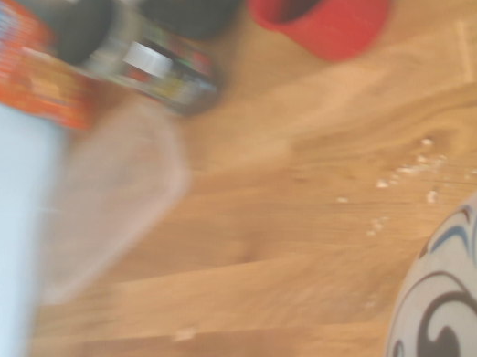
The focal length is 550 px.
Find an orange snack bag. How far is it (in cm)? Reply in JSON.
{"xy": [2, 64], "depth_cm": 59.1}
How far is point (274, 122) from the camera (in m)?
0.461
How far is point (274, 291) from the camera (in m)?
0.407
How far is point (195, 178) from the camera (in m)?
0.498
